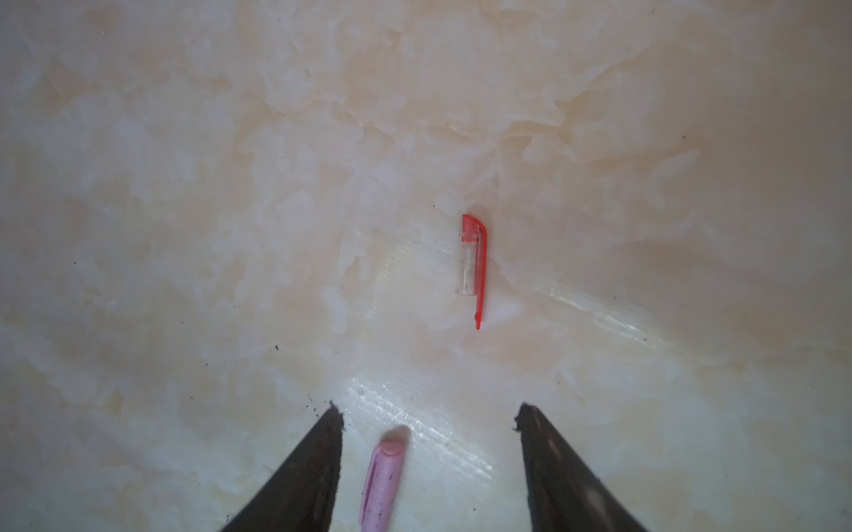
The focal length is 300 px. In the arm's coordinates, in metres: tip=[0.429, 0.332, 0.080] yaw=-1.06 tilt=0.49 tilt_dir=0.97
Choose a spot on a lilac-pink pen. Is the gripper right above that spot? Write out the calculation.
Lilac-pink pen: at (383, 483)
Going straight down, the gripper lands at: (454, 352)
Gap right in the image ≈ -0.037 m
Gap up in the image ≈ -0.066 m
Image right, in the arm's axes = (cos(yaw), sin(yaw)) = (cos(-1.06), sin(-1.06)) = (0.489, -0.872)
Image up, in the arm's axes = (-sin(yaw), cos(yaw)) = (0.872, 0.489)
Move = gap right · image right + gap up · image up = -0.037 · (0.489, -0.872) + (-0.066) · (0.872, 0.489) = (-0.076, 0.000) m
Goal = tip + move = (0.429, 0.332) + (-0.076, 0.000) = (0.353, 0.332) m
Distance to move = √((-0.076)² + 0.000²) = 0.076 m
Lined up (within 0.02 m)? 0.076 ≥ 0.02, so no
